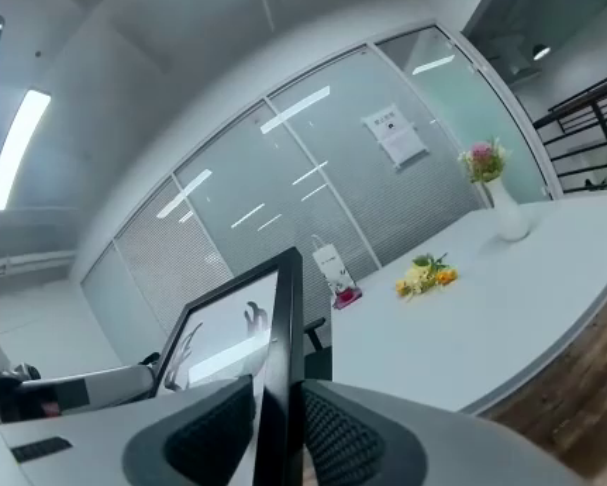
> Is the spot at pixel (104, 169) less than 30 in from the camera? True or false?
False
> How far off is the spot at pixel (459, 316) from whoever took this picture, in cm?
42.5 cm
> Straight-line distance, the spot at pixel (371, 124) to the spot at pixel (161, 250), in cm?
219.5 cm
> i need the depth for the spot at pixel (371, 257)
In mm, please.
1650 mm
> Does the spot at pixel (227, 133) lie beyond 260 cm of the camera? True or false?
False
